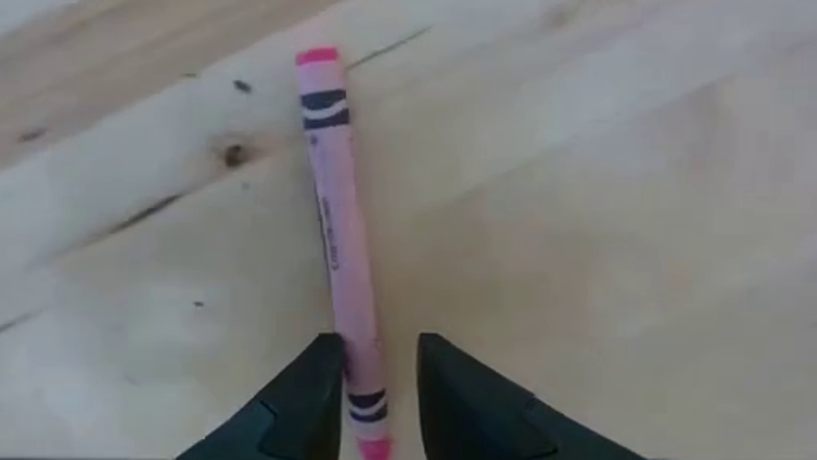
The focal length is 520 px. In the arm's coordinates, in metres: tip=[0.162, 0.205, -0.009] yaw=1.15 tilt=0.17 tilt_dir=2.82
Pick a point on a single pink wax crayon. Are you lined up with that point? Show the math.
Single pink wax crayon: at (345, 252)
Going straight down, the gripper lands at: (384, 361)
Gap right in the picture ~ -0.008 m
Gap up in the picture ~ 0.024 m
Picture right, in the arm's axes = (cos(yaw), sin(yaw)) = (cos(1.15), sin(1.15)) = (0.408, 0.913)
Picture up, in the arm's axes = (-sin(yaw), cos(yaw)) = (-0.913, 0.408)
Move = gap right * picture right + gap up * picture up = -0.008 * (0.408, 0.913) + 0.024 * (-0.913, 0.408) = (-0.025, 0.002) m
New position = tip + move = (0.162, 0.205) + (-0.025, 0.002) = (0.137, 0.207) m
Distance to move = sqrt((-0.025)**2 + 0.002**2) = 0.025 m
Lined up (within 0.02 m)? 0.025 >= 0.02, so no
